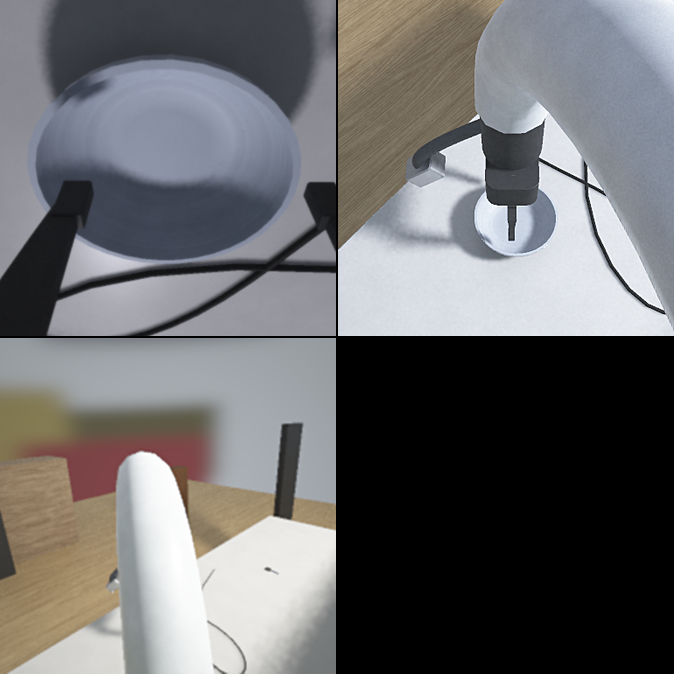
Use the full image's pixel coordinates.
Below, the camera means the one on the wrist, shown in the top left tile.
quick check: the bowl at (x=168, y=158) left or right of the tool tip
A: right
B: left
B
From this vantage point, how far off is the bowl at (x=168, y=158)?
A: 7.5 cm
B: 16.0 cm
C: 34.2 cm
D: 73.0 cm
B
